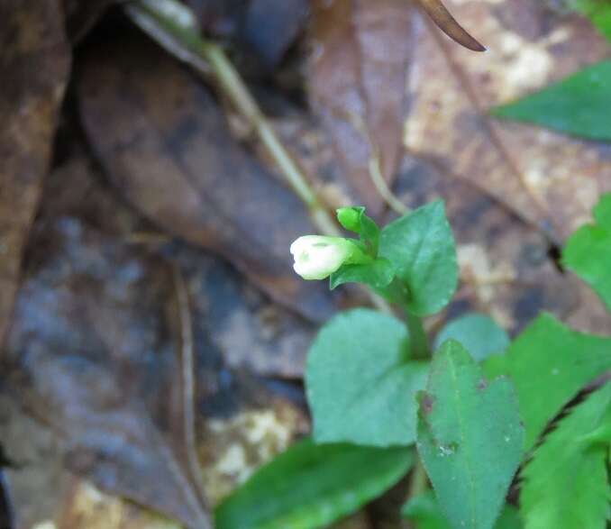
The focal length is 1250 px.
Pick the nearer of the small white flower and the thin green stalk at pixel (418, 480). Looks like the small white flower.
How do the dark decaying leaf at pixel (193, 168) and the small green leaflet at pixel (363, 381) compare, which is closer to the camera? Looks like the small green leaflet.
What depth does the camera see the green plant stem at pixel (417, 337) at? Looks like 16.0 centimetres.
